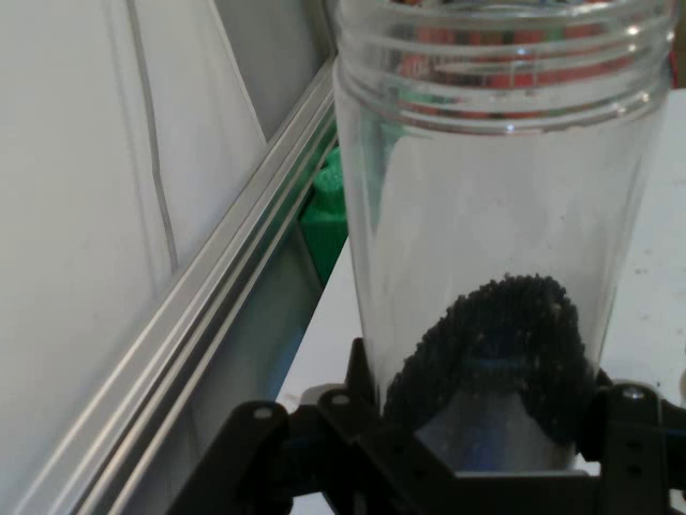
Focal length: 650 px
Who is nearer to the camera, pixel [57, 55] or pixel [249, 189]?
Pixel [57, 55] is closer to the camera.
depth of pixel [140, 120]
Looks like 67.9 cm.
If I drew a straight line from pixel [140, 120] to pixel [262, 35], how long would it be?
It's about 29.5 cm.
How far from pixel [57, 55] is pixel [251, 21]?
Estimated: 34.9 cm.
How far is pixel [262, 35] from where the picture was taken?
It's about 90.3 cm away.
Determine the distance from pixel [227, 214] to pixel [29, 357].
Estimated: 28.3 cm.
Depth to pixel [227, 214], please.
I'd estimate 76.1 cm.
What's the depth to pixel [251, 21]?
It's roughly 87.7 cm from the lens.
